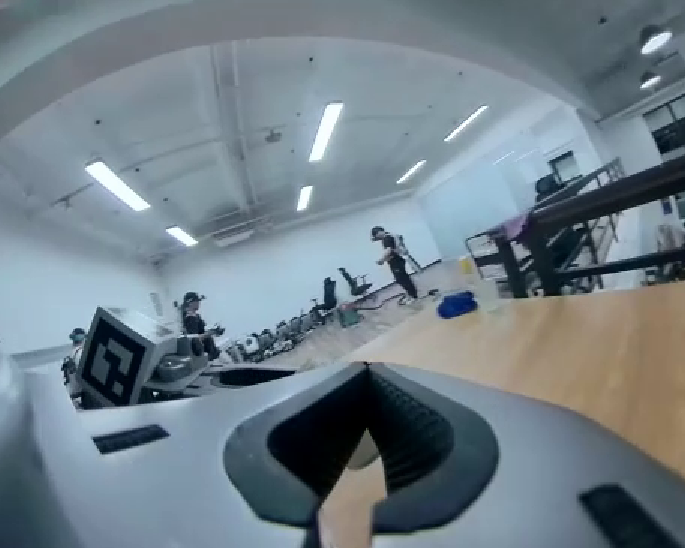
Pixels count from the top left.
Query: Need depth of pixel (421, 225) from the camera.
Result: about 273.3 inches
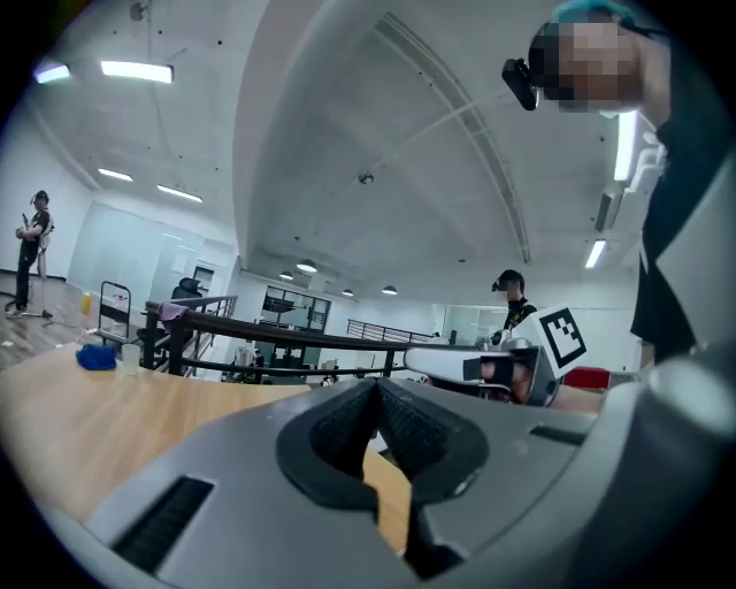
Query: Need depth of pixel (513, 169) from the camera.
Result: about 68.7 inches
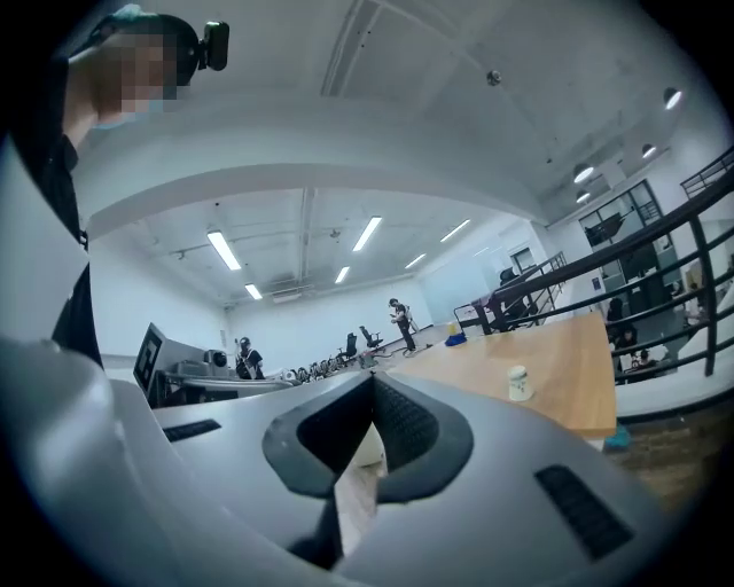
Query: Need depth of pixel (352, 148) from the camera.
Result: about 46.9 inches
